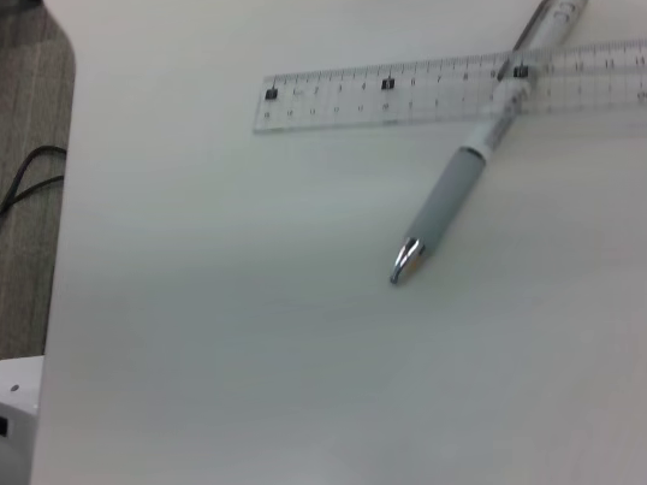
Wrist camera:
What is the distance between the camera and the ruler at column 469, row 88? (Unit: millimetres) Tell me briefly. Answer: Its depth is about 288 millimeters.
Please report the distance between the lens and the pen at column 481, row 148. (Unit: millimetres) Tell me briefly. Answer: 267 millimeters from the camera.
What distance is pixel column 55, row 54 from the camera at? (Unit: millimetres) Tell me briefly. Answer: About 1367 millimeters.
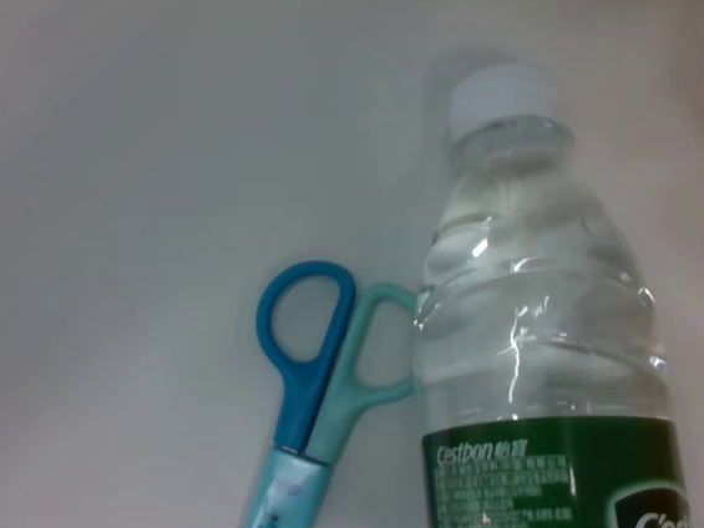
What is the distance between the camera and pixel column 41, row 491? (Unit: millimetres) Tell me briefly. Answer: Its depth is about 228 millimeters.
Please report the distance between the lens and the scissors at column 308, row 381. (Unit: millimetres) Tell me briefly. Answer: 220 millimeters from the camera.
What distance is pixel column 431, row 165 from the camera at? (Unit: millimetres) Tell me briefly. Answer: About 231 millimeters.
